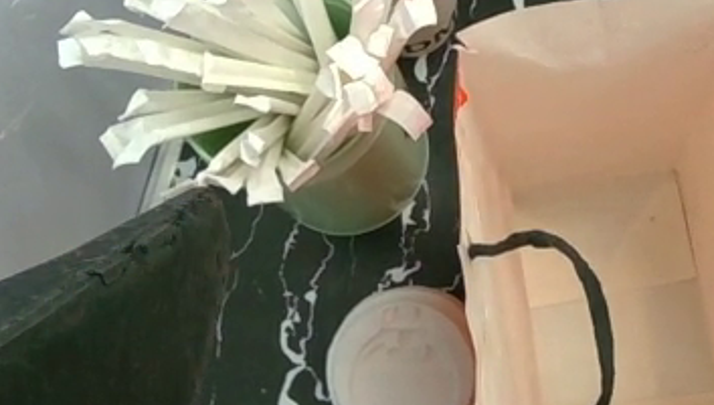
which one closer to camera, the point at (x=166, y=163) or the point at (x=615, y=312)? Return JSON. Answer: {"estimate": "point at (x=615, y=312)"}
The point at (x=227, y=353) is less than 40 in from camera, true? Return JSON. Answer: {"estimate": true}
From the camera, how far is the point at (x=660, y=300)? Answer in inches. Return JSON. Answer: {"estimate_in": 20.4}
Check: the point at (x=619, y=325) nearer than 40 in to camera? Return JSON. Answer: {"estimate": true}
